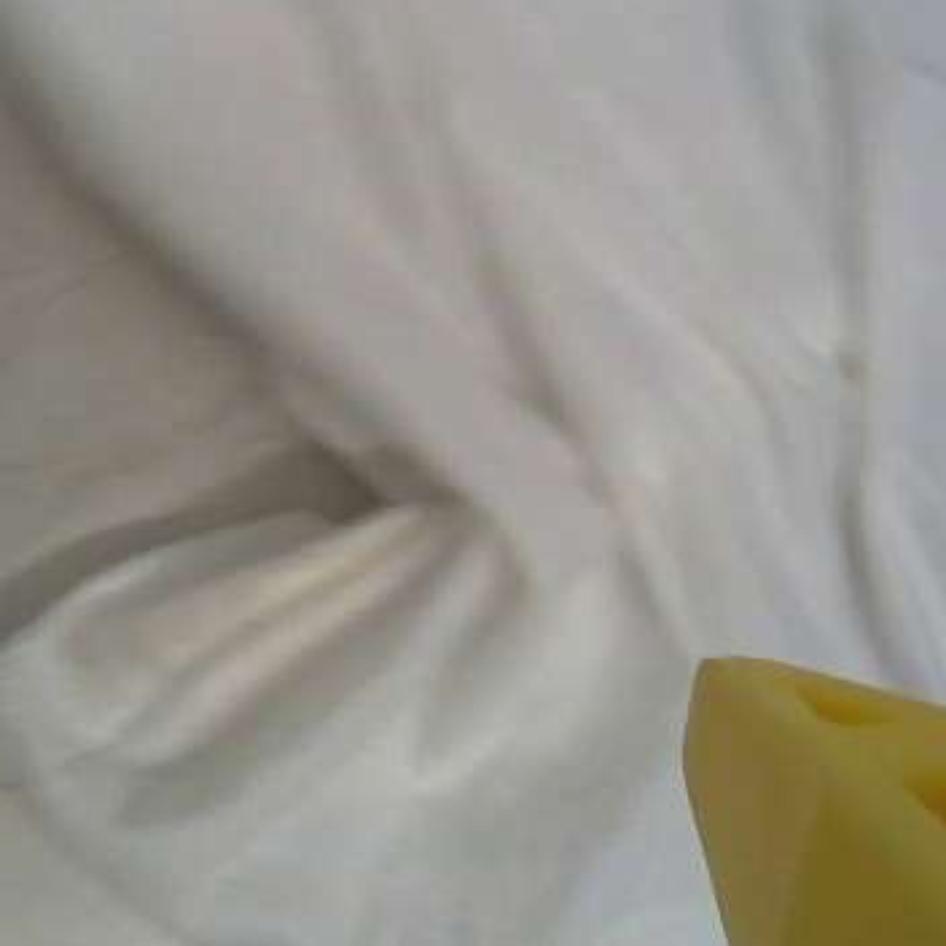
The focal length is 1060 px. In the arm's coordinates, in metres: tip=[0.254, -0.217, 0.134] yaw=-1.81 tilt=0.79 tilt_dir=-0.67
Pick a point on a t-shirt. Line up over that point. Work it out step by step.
T-shirt: at (369, 662)
Where the gripper would land: (99, 648)
Offset right in the image ≈ 0.054 m
Offset up in the image ≈ -0.003 m
Image right, in the arm's axes = (cos(yaw), sin(yaw)) = (cos(-1.81), sin(-1.81)) = (-0.237, -0.972)
Image up, in the arm's axes = (-sin(yaw), cos(yaw)) = (0.972, -0.237)
Move = offset right * image right + offset up * image up = 0.054 * (-0.237, -0.972) + (-0.003) * (0.972, -0.237) = (-0.016, -0.052) m
Target = tip + move = (0.254, -0.217) + (-0.016, -0.052) = (0.238, -0.269) m
Length of the move = sqrt((-0.016)^2 + (-0.052)^2) = 0.054 m
Lined up to begin with (within 0.02 m)? 0.054 >= 0.02, so no
